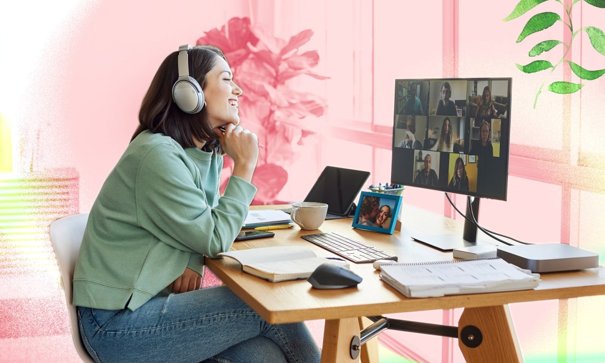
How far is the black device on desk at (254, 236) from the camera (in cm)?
177.1
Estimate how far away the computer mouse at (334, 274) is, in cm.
121.1
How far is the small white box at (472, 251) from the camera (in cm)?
146.8
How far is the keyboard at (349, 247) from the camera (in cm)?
159.6
